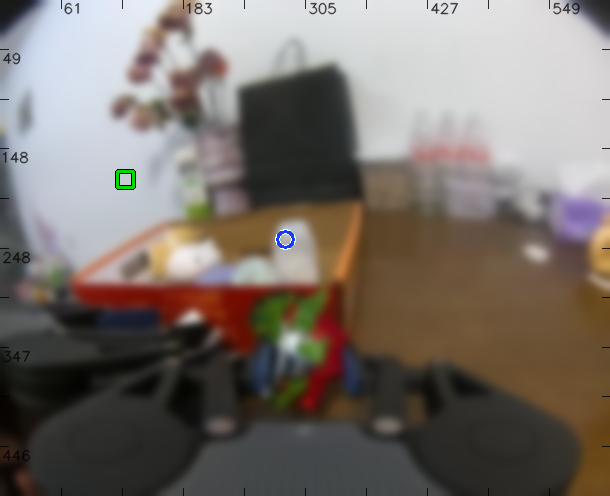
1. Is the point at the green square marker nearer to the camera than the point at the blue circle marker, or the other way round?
point at the blue circle marker
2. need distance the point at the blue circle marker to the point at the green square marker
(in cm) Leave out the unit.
99.7
